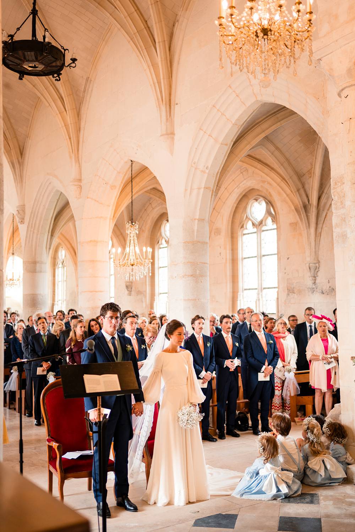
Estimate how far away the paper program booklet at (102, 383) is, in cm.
323.0
